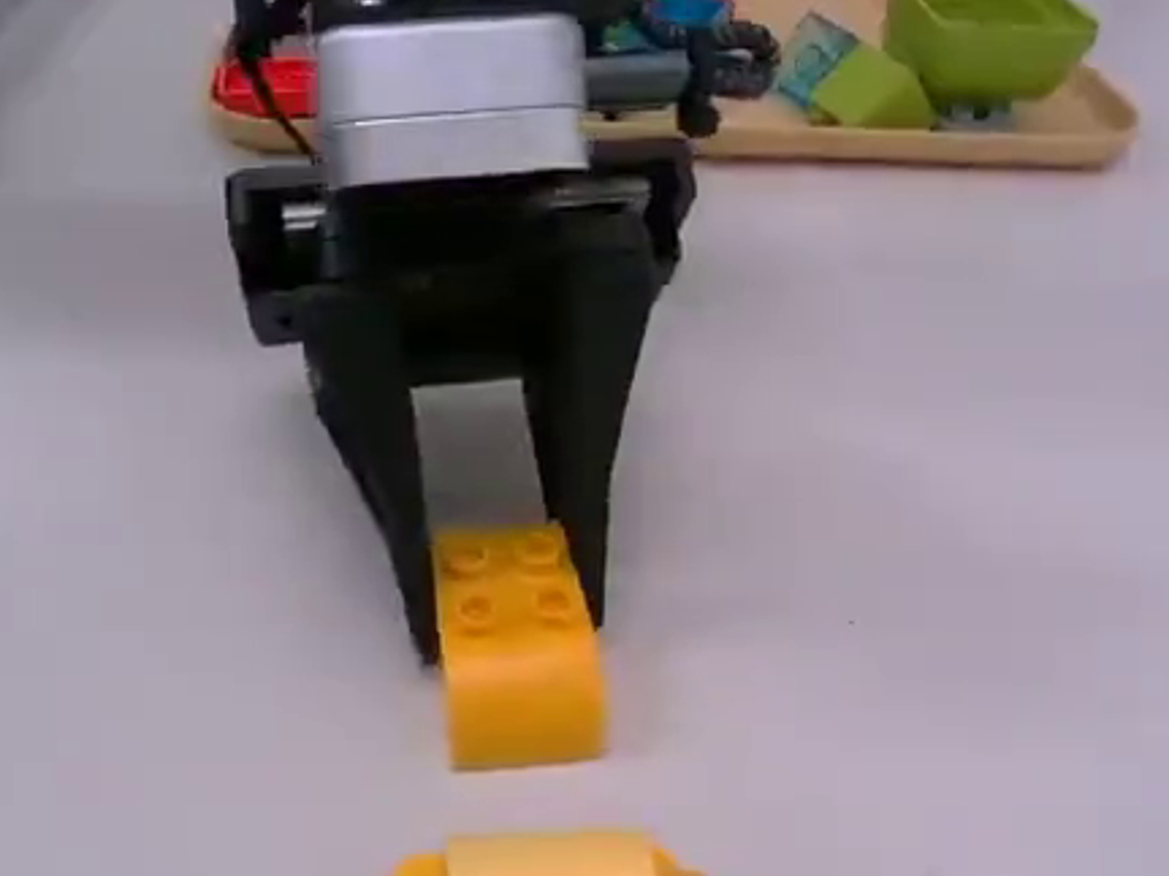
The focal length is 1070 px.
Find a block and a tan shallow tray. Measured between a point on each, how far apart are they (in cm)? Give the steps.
Block: at (522, 679), depth ≈ 21.7 cm
Tan shallow tray: at (1083, 126), depth ≈ 44.1 cm
Difference across the image ≈ 32.4 cm
Depth difference = 44.1 - 21.7 = 22.4 cm
Distance = √(difference across the image² + depth difference²) = √(32.4² + 22.4²) = 39.4 cm
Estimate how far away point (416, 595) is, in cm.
22.9
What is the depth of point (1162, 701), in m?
0.237
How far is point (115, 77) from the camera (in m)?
0.470
